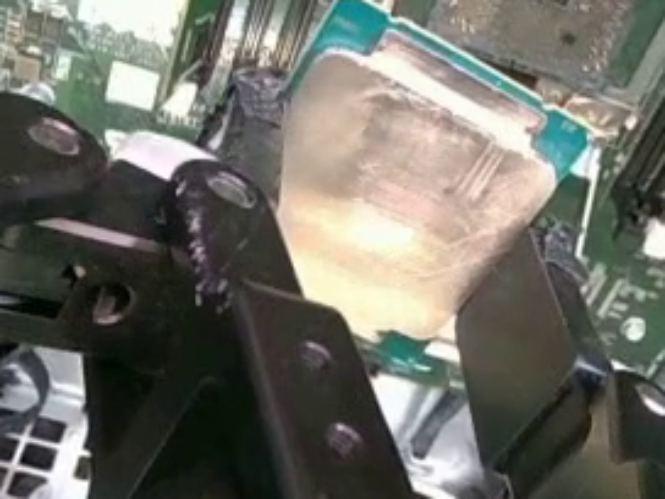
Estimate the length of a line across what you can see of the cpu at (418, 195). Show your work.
Real span: about 4.1 cm
Opposite edges: (284, 110), (503, 249)
Span in pixels = sqrt((503 - 284)^2 + (249 - 110)^2) = 259 px
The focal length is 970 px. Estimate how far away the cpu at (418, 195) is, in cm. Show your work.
Distance from the camera = focal length * real span / span in pixels = 970 * 4.1 / 259 = 15.4 cm
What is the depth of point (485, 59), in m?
0.255
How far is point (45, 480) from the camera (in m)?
0.323
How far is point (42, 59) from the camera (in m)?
0.262
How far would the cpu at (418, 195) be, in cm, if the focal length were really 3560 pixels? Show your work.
Distance from the camera = focal length * real span / span in pixels = 3560 * 4.1 / 259 = 56.4 cm
